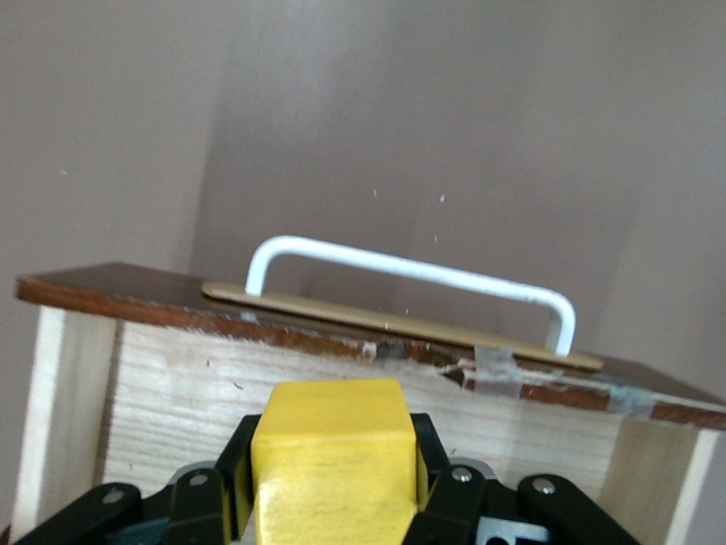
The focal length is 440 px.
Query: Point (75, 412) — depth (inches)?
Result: 8.2
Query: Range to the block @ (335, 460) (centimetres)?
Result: 12.7
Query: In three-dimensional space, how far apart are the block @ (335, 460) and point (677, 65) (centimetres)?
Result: 40.9
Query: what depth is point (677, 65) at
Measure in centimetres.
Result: 35.1
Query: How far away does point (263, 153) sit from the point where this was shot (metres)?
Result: 0.337
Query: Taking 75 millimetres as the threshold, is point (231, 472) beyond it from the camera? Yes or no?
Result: yes
